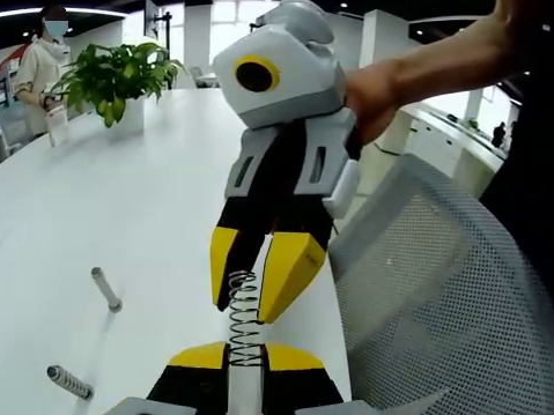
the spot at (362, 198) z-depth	220.1 cm
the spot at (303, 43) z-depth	12.5 cm
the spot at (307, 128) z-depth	15.1 cm
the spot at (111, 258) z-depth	26.0 cm
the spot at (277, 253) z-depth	11.9 cm
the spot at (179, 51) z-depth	444.4 cm
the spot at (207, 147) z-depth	59.3 cm
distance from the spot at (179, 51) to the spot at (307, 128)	597.5 cm
